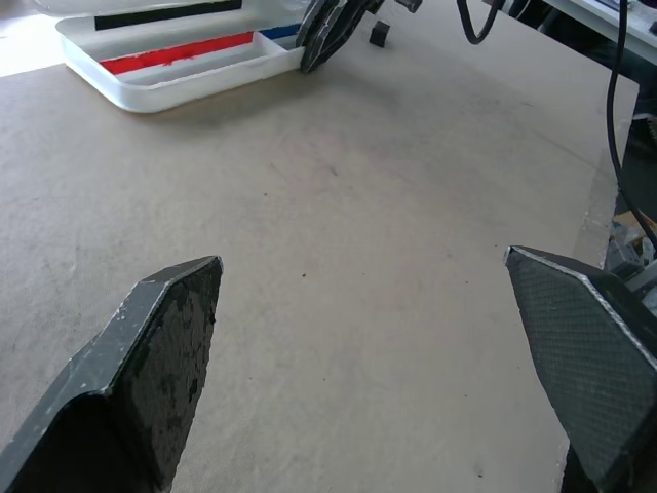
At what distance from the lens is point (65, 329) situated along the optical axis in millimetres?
142

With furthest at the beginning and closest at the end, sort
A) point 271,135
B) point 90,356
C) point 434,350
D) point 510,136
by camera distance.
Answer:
point 510,136, point 271,135, point 434,350, point 90,356

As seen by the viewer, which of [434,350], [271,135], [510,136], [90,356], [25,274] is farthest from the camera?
[510,136]

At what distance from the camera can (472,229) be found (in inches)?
9.47

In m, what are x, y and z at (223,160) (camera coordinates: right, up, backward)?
(-0.056, 0.047, -0.218)

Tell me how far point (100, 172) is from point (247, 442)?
0.463ft

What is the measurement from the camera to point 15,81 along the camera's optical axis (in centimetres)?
21.3

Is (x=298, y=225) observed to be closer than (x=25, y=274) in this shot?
No

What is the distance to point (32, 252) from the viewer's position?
0.513 ft

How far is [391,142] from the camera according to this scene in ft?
0.903

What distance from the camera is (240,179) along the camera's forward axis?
213 millimetres

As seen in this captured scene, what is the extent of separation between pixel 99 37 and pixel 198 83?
0.077 metres

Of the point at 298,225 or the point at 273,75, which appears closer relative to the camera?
the point at 298,225

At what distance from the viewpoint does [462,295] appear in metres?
0.204

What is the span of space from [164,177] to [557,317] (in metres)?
0.181

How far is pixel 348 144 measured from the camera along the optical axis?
25.9cm

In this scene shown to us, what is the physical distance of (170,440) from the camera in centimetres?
7.0

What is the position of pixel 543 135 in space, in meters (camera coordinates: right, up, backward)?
(0.191, 0.101, -0.357)

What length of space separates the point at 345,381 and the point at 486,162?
21.0cm

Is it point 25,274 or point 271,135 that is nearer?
point 25,274

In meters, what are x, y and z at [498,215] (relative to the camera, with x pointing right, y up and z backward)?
(0.108, 0.021, -0.258)

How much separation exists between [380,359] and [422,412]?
0.025 metres

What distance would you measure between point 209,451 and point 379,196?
0.157 m
